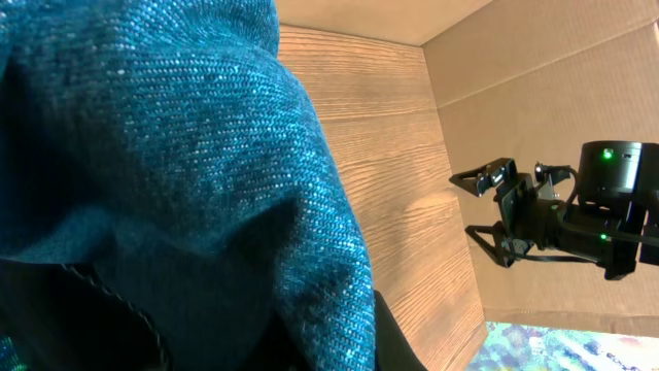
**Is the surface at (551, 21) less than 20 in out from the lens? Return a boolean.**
False

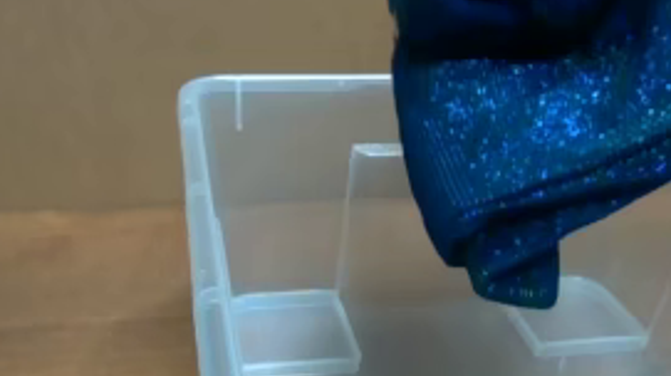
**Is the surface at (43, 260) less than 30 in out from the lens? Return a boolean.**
True

